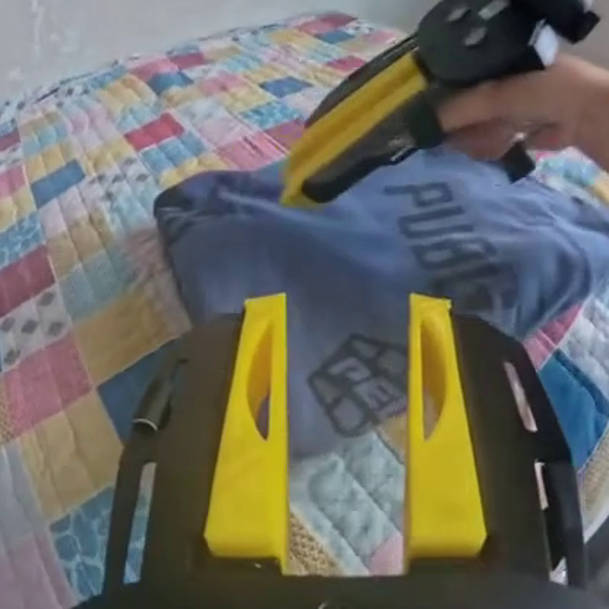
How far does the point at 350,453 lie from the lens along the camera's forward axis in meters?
0.254

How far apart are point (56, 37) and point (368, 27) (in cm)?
66.3

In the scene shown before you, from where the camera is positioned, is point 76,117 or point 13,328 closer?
point 13,328

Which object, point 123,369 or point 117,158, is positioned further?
point 117,158

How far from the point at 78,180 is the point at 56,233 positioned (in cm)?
9.5

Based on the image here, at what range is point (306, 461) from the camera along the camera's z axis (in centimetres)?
25.3

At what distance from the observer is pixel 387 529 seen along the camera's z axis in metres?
0.225

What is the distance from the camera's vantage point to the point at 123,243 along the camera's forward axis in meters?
0.398

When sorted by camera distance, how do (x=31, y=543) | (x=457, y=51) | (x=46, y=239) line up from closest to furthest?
(x=457, y=51)
(x=31, y=543)
(x=46, y=239)

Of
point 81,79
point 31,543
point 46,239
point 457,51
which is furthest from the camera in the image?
point 81,79

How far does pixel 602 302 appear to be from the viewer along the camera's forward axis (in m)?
0.311

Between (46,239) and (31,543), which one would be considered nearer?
(31,543)

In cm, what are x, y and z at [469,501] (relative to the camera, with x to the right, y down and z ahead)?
(2.8, 3.5, 6.4)

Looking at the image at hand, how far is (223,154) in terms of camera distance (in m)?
0.486

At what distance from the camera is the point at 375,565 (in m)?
0.212

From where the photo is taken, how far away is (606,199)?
15.48 inches

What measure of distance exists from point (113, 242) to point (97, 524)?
27.3 cm

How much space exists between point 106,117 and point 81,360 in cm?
44.6

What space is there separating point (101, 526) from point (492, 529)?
0.265 metres

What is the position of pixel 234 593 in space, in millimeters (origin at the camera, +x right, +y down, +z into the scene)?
(-11, 41, 50)

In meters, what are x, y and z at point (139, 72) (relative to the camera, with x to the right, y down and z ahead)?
(-0.317, -0.423, 0.661)

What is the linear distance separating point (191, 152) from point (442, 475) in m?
0.510

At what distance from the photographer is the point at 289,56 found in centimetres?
70.4
